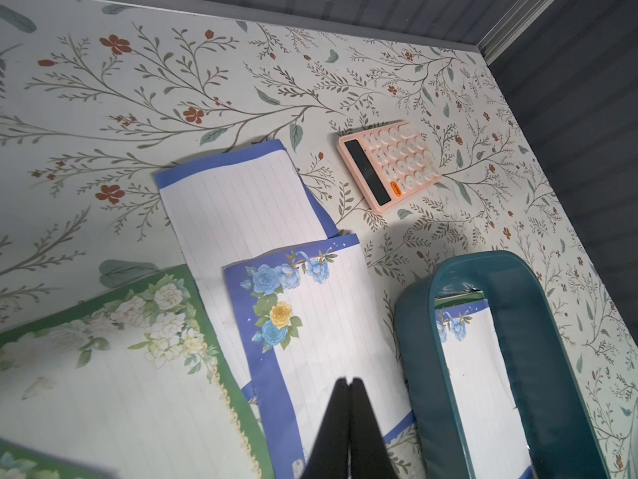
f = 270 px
To approach the pinkish calculator from its side facing toward the gripper, should you come in from the right or left, in the camera's view? left
Should someone who says the pinkish calculator appears left of the gripper in the wrist camera view be corrected? yes
